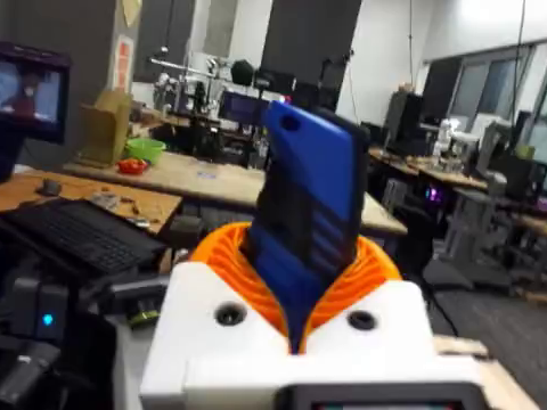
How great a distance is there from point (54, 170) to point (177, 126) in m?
1.750

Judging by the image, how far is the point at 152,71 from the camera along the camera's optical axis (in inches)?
205.14

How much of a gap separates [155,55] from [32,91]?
3771 millimetres

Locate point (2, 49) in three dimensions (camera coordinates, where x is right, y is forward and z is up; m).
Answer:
(-1.054, 1.642, 0.608)

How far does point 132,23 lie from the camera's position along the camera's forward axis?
11.196 feet

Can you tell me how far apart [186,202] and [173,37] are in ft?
13.174

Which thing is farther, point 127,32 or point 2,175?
point 127,32

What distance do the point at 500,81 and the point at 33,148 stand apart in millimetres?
5640

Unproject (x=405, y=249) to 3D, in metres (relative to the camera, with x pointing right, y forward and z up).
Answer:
(0.775, 2.441, -0.265)

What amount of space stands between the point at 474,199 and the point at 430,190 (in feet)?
2.286

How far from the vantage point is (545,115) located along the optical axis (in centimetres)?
497.0

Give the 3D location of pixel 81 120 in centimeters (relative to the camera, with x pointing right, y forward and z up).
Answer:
(-107.2, 235.2, 47.6)

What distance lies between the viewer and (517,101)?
533.4cm

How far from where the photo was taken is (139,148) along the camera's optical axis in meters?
2.468

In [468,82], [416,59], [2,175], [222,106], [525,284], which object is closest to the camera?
[2,175]

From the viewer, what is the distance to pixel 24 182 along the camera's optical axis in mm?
1681

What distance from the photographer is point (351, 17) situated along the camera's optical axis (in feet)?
15.563

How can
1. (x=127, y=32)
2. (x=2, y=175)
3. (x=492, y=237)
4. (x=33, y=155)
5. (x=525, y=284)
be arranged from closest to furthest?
(x=2, y=175)
(x=33, y=155)
(x=127, y=32)
(x=525, y=284)
(x=492, y=237)

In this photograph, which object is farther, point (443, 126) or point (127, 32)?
point (443, 126)

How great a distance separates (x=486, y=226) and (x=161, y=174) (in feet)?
10.054

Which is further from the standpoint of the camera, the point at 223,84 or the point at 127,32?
the point at 223,84

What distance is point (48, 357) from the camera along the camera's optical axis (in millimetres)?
326

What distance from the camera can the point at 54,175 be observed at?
6.084 feet
